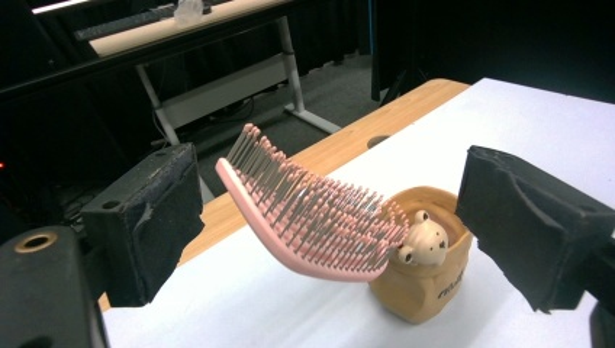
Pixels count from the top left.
distance camera the holder at (x=424, y=295)
Answer in a sentence. Answer: It's 0.22 metres away.
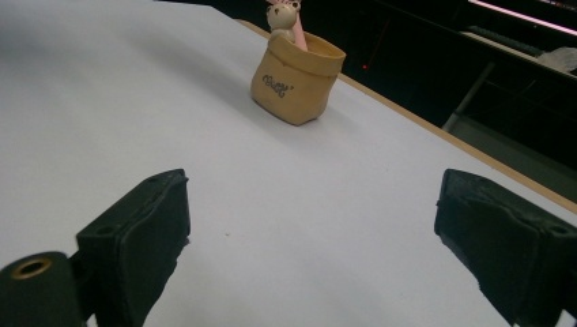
distance camera the point at (x=320, y=21)
Answer in a sentence. Answer: It's 1.61 metres away.
